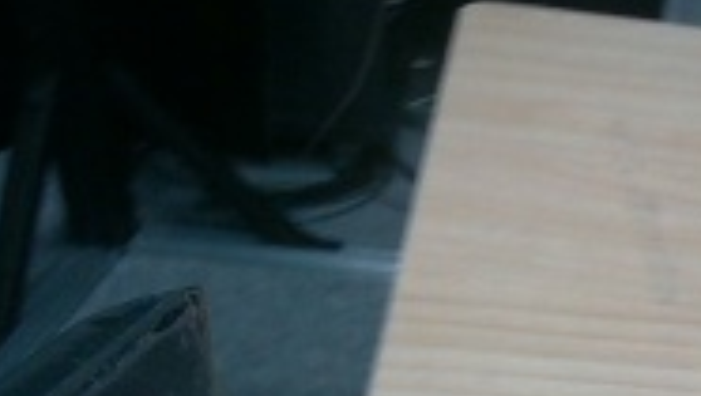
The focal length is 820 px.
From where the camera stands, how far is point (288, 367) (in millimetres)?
1142

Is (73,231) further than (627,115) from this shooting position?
Yes

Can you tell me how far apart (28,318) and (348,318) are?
0.44 meters

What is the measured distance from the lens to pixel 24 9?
1305 millimetres

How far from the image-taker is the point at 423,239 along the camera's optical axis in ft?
0.88

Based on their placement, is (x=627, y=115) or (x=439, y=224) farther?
(x=627, y=115)

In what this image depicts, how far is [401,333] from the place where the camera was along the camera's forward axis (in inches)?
8.90

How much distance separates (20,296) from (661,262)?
3.788ft

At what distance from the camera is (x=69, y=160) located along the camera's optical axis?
4.527 feet

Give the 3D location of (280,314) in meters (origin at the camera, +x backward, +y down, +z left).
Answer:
(-1.249, 0.175, 0.099)

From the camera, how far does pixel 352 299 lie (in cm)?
128.4

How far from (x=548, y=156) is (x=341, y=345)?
2.940 ft

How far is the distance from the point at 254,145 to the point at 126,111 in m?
0.39

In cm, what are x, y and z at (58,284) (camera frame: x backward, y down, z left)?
(-132.1, 13.5, 42.4)

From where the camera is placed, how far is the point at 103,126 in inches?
53.53

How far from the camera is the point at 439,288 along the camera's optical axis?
0.24m

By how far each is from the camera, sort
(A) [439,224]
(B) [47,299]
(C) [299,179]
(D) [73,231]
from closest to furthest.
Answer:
1. (A) [439,224]
2. (B) [47,299]
3. (D) [73,231]
4. (C) [299,179]

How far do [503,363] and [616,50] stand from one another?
0.927 feet

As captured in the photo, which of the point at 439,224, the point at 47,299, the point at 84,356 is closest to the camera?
the point at 84,356

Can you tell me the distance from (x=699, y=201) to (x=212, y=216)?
1.26m

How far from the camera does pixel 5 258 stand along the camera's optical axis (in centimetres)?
124.4

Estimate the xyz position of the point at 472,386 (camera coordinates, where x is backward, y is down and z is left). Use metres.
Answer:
(-0.205, 0.048, -0.031)

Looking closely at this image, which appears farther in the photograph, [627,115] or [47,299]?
[47,299]
